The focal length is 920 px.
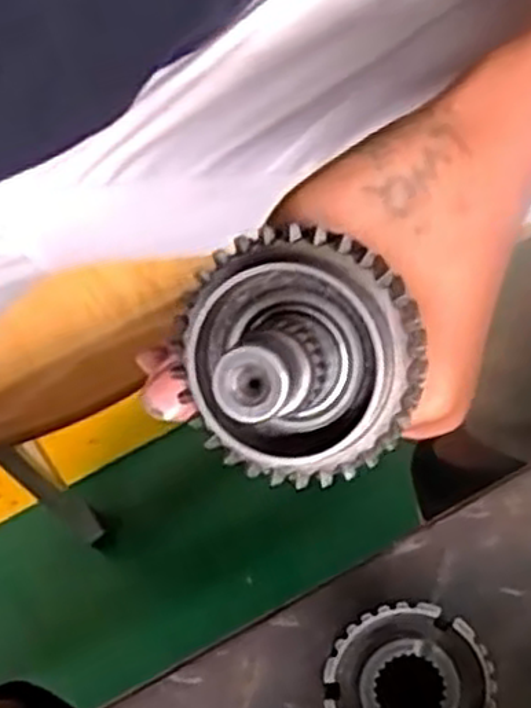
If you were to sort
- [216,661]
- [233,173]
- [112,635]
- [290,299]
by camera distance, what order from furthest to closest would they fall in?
[112,635] > [233,173] > [216,661] > [290,299]

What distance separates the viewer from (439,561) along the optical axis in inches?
12.60

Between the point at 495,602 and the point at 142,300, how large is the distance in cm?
40.9

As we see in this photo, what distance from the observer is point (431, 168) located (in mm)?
272

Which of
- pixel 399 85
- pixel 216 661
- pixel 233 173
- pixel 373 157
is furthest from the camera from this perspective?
pixel 233 173

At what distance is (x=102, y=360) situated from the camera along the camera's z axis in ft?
2.18

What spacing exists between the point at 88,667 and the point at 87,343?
1.509 feet

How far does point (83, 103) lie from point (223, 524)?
2.308 ft

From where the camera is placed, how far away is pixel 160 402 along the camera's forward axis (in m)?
0.27

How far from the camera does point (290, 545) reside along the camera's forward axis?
1006 millimetres

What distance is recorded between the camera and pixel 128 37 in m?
0.37

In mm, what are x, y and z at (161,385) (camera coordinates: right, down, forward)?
(-30, 10, 271)

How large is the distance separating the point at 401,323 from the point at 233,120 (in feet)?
0.88

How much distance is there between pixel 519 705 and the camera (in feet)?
0.98

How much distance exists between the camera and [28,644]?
96.5 centimetres

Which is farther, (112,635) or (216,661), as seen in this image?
(112,635)

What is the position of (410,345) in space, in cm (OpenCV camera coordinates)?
(3.8, -0.2, 23.8)

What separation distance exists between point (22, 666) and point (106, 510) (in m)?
0.19

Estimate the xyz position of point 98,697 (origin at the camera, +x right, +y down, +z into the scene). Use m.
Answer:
(-0.178, 0.362, 0.950)

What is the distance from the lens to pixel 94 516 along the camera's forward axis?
3.400ft

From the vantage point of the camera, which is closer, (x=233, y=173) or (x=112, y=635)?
(x=233, y=173)

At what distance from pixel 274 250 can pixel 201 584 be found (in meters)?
0.82

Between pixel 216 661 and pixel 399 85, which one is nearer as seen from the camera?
pixel 216 661
